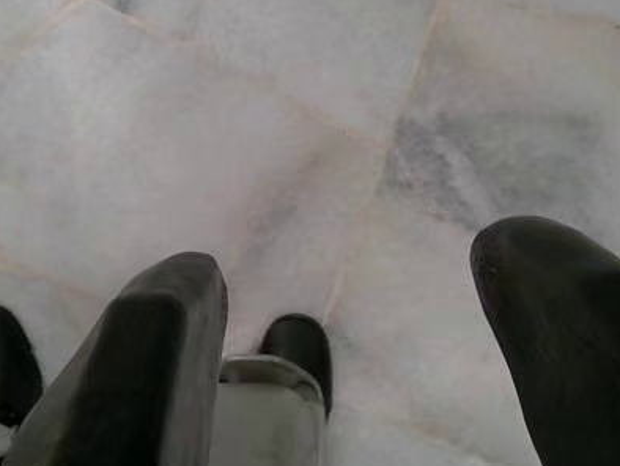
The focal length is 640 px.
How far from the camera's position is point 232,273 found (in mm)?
656

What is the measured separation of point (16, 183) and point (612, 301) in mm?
683

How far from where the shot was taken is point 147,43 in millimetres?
645

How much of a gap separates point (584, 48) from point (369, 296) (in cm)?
32.2

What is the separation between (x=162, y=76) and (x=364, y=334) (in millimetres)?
337

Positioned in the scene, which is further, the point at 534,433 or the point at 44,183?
the point at 44,183

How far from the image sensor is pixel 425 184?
2.113 feet

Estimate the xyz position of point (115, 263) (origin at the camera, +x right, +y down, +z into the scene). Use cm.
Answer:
(-20.6, 3.2, 66.0)

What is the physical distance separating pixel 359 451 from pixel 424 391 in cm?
9.2

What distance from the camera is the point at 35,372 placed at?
2.166 ft

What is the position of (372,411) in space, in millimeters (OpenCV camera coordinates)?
(63, 183, 659)

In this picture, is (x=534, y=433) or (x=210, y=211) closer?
(x=534, y=433)

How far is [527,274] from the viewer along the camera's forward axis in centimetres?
8.6

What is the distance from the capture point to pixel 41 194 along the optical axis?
65.7cm

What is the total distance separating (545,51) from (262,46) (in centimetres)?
27.9

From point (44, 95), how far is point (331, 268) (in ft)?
1.151

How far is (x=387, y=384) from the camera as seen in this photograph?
0.656 m

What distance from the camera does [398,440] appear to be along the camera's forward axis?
66.0 cm

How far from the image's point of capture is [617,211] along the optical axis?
64.5 cm

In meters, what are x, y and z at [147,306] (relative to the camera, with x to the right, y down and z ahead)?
(-0.019, 0.008, 0.071)

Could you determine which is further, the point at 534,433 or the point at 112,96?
the point at 112,96
